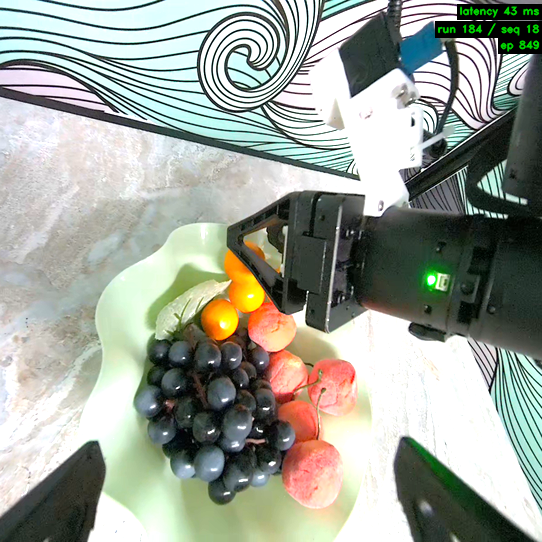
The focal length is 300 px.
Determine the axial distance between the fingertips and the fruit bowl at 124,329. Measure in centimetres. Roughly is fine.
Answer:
9 cm.
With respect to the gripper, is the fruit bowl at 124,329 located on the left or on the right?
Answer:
Left.
